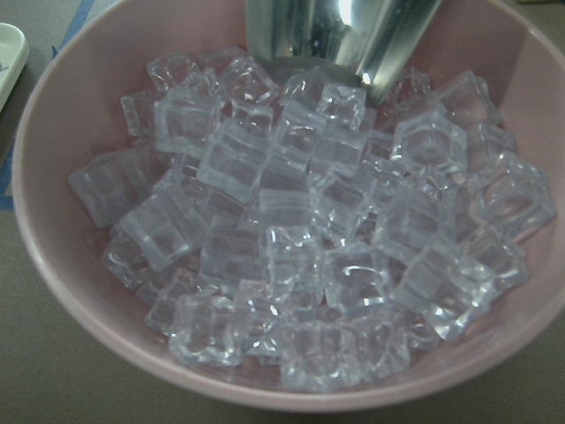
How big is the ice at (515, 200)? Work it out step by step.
True span ≈ 3.0 cm
Edge pixels: (489, 165), (536, 228)
Span in pixels = √((536 - 489)² + (228 - 165)²) = 79 px
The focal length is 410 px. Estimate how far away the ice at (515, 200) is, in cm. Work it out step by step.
Depth = focal length · true span / span in pixels = 410 · 3.0 / 79 = 15.6 cm
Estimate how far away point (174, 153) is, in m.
0.18
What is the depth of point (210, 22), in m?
0.21
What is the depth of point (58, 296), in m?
0.12
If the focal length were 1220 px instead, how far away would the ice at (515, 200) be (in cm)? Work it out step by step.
Depth = focal length · true span / span in pixels = 1220 · 3.0 / 79 = 46.3 cm
